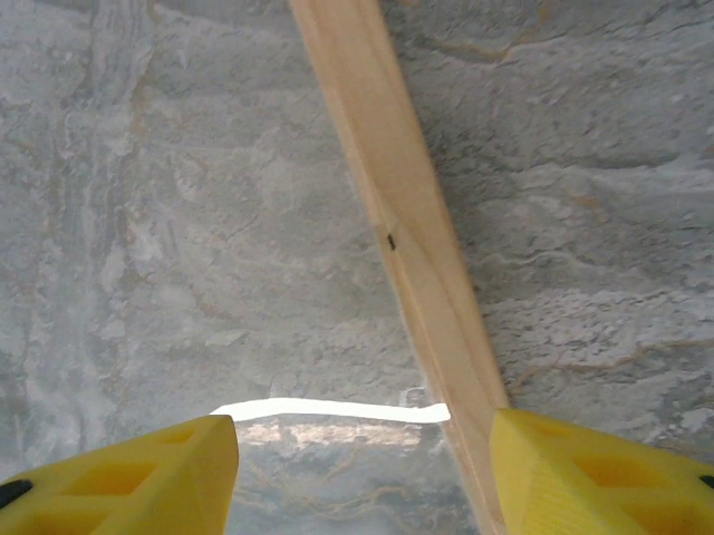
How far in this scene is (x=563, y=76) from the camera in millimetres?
107

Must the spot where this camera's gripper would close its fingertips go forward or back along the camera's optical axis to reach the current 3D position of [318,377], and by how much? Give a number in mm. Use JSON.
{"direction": "forward", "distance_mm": 48}

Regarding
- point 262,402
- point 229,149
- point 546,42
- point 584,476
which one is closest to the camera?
point 584,476

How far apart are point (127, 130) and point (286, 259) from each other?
63mm

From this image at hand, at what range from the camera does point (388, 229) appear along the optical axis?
0.404 ft

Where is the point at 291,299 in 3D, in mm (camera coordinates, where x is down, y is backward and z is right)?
(10, -136, -21)

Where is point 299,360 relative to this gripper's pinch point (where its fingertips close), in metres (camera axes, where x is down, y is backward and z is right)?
(-0.005, -0.048, -0.020)

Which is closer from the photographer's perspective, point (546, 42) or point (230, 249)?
point (546, 42)

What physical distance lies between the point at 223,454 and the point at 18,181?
124 mm

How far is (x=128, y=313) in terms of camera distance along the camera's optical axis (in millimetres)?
149

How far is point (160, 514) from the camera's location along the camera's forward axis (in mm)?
61

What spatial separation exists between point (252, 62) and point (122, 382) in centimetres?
12.0

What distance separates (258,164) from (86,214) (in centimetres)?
6.4

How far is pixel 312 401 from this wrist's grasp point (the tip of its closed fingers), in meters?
0.054

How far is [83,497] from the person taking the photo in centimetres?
6.1

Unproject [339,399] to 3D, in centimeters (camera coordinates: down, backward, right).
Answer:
(4.3, -14.2, -0.6)

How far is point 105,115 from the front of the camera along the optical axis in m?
0.132

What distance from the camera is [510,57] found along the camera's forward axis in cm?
10.8

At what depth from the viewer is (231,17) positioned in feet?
0.388

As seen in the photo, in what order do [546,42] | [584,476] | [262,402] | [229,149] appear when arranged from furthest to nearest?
[262,402]
[229,149]
[546,42]
[584,476]

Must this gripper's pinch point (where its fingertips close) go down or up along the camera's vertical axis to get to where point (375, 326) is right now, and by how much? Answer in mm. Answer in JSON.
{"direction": "up", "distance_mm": 18}

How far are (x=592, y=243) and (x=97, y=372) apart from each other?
0.558ft

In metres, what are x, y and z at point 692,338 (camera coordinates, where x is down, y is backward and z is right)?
(0.019, -0.116, 0.090)

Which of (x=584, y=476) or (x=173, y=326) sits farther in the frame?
(x=173, y=326)

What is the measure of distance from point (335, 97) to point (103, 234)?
90 millimetres

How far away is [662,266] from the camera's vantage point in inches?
4.46
